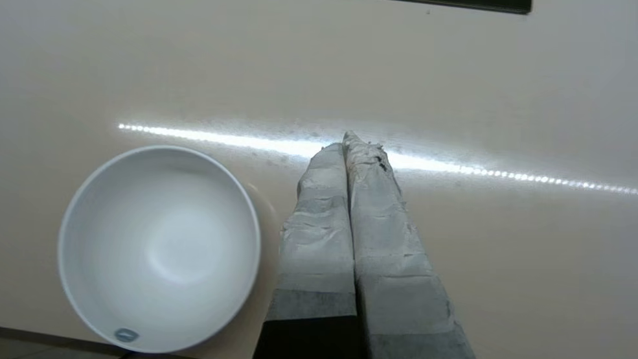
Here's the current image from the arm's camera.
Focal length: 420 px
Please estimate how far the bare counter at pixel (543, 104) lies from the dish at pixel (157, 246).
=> roughly 290 millimetres
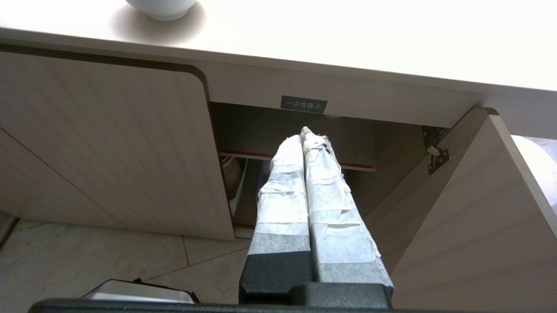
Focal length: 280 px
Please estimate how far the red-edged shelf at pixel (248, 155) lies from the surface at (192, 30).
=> roughly 442 millimetres
